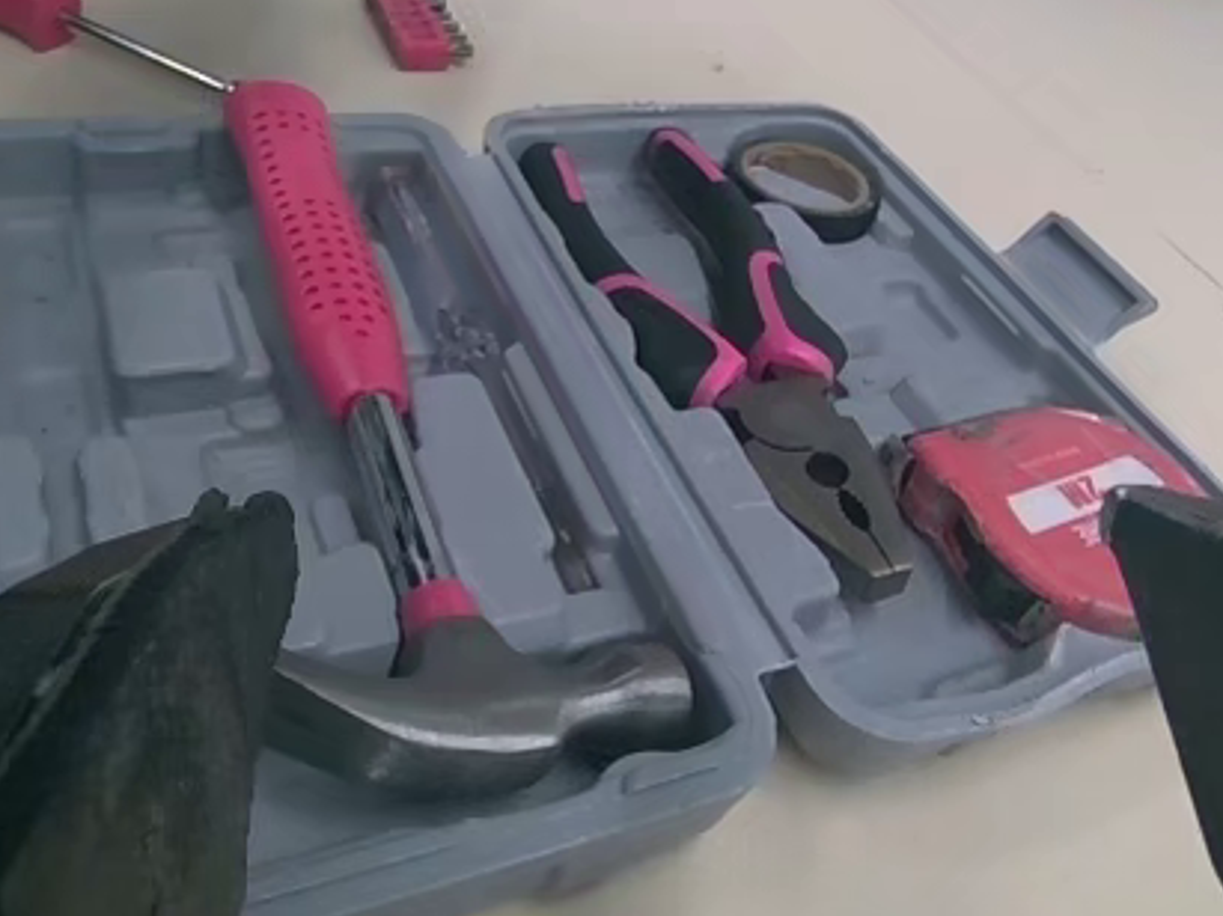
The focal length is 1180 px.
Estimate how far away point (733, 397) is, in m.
0.25
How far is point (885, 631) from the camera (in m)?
0.22
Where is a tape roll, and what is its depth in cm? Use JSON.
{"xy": [837, 191], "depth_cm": 33.1}
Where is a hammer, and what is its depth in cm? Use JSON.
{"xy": [465, 721], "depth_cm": 17.4}
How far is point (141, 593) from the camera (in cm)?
7.3
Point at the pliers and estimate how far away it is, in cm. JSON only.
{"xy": [763, 370], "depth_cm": 25.8}
